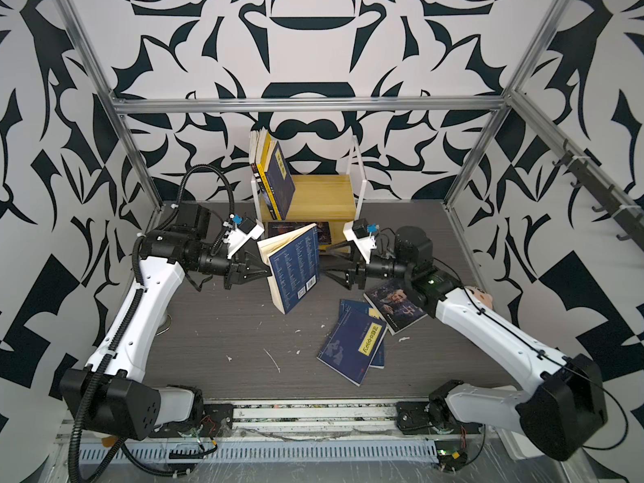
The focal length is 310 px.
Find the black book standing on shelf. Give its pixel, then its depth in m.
(255, 170), 0.764 m
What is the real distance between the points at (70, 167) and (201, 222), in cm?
45.9
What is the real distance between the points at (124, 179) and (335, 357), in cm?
89.6
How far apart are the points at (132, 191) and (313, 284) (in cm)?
77.4
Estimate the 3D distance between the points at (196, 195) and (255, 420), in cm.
85.8
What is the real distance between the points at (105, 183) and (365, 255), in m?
0.806
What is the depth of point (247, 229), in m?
0.601
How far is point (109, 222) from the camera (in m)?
0.965
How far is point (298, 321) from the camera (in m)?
0.924
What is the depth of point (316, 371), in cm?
83.5
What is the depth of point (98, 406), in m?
0.419
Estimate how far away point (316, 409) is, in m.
0.774
